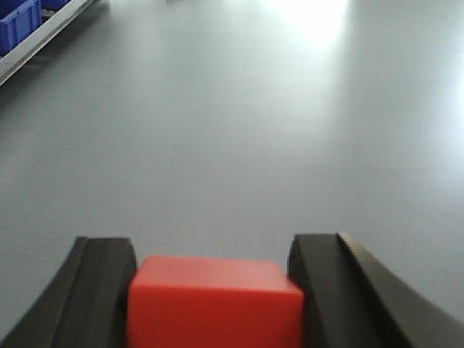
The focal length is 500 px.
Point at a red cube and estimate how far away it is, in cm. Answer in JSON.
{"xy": [215, 324], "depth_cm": 9.7}
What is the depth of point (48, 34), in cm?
229.6
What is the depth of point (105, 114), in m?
2.04
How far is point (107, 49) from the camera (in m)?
2.55
